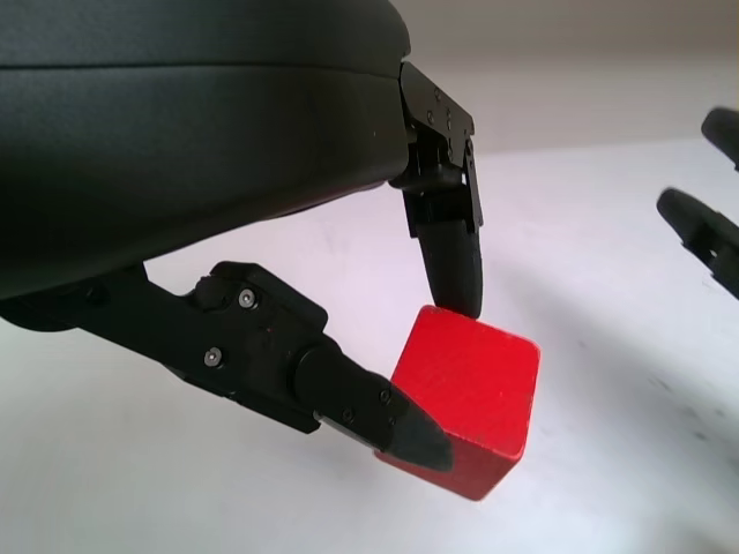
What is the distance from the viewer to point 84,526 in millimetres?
208

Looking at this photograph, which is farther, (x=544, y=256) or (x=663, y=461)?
(x=544, y=256)

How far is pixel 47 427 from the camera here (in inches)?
9.53

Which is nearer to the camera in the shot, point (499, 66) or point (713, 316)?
point (713, 316)

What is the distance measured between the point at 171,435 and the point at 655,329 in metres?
0.303

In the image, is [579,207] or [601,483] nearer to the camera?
[601,483]

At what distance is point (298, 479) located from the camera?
226 mm

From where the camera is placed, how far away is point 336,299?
1.028 ft

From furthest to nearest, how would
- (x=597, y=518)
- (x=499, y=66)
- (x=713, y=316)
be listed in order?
(x=499, y=66) > (x=713, y=316) > (x=597, y=518)

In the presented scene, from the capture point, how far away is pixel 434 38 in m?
0.457

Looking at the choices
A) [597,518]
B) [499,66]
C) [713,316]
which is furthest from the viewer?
[499,66]

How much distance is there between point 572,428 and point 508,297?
10.0 cm

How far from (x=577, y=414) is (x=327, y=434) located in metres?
0.140

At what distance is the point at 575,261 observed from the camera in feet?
1.130

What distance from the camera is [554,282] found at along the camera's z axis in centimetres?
32.8

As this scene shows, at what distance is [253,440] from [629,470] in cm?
19.6

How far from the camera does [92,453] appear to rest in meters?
0.233

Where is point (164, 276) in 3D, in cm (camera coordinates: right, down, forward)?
(-14.5, 0.3, 32.1)

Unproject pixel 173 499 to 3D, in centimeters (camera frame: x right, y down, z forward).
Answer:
(-9.5, 11.0, 21.9)

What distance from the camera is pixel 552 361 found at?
0.914 feet

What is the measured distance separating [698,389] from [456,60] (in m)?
0.375

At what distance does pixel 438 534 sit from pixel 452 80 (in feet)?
1.422

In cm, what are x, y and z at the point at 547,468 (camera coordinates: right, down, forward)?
(9.3, 10.1, 23.2)
